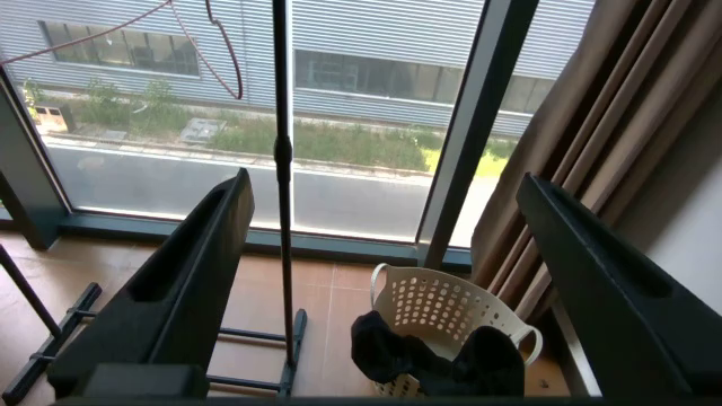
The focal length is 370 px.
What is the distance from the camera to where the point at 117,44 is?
2.656 ft

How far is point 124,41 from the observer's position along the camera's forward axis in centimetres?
80.9

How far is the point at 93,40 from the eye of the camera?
812 millimetres
